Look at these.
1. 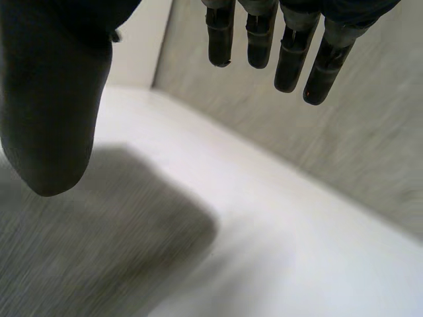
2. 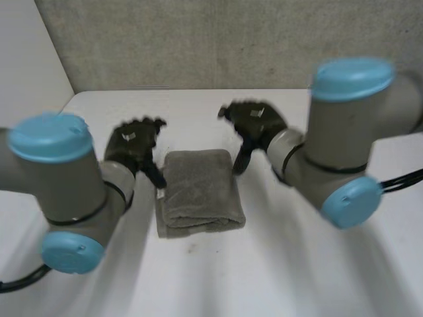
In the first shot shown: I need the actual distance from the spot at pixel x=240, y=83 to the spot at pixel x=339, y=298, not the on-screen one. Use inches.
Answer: 21.5
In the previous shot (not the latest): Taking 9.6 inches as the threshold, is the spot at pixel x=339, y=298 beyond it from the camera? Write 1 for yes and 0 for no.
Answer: 1
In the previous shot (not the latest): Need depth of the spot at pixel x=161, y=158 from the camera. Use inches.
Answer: 19.8
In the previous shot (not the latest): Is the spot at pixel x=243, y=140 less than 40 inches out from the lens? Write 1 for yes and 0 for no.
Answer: 1
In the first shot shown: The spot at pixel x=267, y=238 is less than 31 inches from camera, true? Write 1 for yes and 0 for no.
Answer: 1
